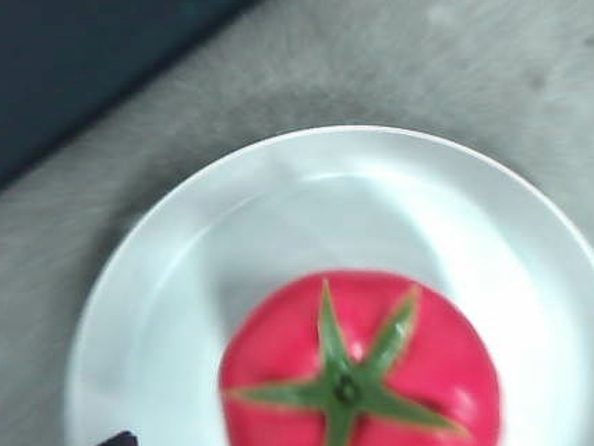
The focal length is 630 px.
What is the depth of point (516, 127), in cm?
22.1
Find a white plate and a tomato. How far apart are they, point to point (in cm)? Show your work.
White plate: pixel (416, 205), depth: about 21.8 cm
Tomato: pixel (360, 382), depth: about 16.2 cm
Difference across the image: about 5.6 cm
Depth difference = 21.8 - 16.2 = 5.6 cm
Total distance = sqrt(difference across the image^2 + depth difference^2) = sqrt(5.6^2 + 5.6^2) = 7.9 cm
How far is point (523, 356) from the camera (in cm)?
22.6
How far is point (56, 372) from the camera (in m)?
0.221
